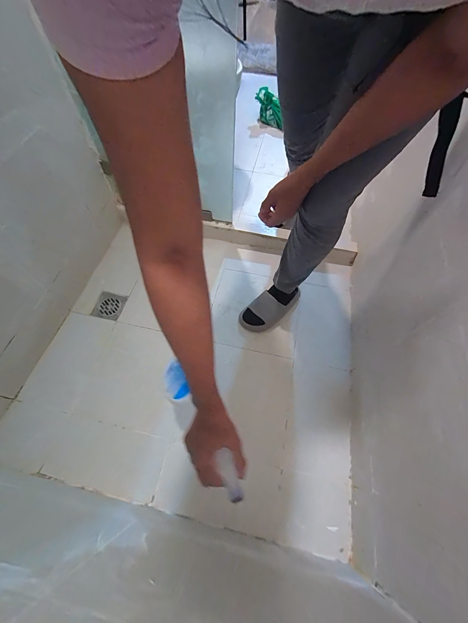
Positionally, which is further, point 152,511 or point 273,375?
point 273,375

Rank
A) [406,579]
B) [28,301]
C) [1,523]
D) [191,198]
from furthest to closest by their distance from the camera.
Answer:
1. [28,301]
2. [1,523]
3. [406,579]
4. [191,198]

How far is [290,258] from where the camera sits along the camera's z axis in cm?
68.3

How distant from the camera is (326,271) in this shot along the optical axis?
0.983 meters

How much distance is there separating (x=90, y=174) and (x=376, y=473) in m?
1.160

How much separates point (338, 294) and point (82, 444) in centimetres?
95.7

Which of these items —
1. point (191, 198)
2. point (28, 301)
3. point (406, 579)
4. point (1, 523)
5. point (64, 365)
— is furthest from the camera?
point (64, 365)

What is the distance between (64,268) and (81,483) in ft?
2.032

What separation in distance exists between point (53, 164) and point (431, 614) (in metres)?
1.196

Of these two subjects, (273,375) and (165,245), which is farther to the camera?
(273,375)

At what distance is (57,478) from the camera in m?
0.645

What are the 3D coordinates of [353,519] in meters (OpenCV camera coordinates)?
(0.280, 0.489, 0.596)

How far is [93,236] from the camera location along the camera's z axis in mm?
906

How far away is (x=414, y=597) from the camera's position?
0.388m

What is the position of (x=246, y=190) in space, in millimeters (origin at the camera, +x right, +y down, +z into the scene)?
(61, -577, 1206)

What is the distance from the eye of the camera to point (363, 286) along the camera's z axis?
0.821 meters

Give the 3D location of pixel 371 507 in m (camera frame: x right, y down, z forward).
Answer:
(0.294, 0.422, 0.545)

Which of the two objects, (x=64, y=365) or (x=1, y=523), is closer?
(x=1, y=523)

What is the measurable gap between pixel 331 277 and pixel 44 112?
3.284ft

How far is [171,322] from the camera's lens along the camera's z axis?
0.999 ft

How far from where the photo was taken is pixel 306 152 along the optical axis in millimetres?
625

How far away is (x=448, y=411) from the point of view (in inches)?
15.33

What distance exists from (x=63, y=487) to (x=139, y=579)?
0.454 meters
